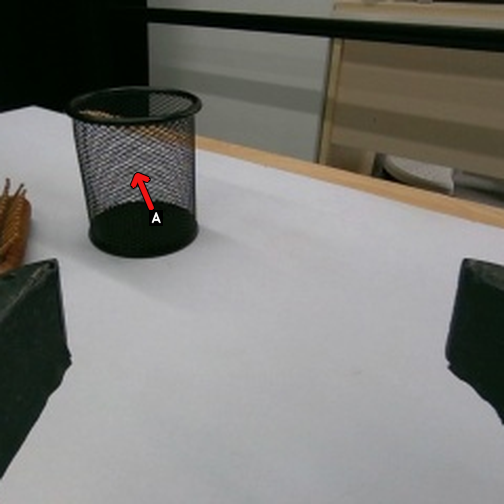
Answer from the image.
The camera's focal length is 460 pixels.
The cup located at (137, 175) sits 0.291 m from the camera.
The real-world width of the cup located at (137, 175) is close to 0.076 m.
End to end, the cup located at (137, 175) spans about 0.125 m.
